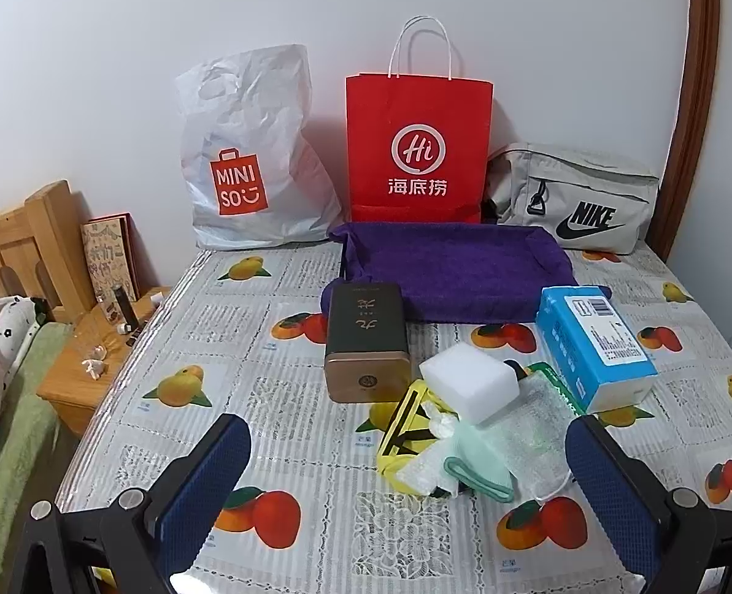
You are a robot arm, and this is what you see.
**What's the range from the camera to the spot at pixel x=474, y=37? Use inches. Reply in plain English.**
The spot at pixel x=474, y=37 has a depth from the camera of 21.6 inches.

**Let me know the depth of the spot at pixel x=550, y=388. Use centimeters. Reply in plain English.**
The distance between the lens and the spot at pixel x=550, y=388 is 30.7 centimeters.

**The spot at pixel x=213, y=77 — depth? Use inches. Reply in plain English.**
The distance between the lens and the spot at pixel x=213, y=77 is 17.4 inches.

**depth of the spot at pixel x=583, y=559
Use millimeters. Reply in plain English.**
From where the picture was taken, the spot at pixel x=583, y=559 is about 216 millimeters away.

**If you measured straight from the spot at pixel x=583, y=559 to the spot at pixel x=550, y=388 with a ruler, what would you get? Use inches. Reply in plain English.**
The straight-line distance between the spot at pixel x=583, y=559 and the spot at pixel x=550, y=388 is 6.4 inches.

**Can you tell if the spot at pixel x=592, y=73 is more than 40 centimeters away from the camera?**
yes

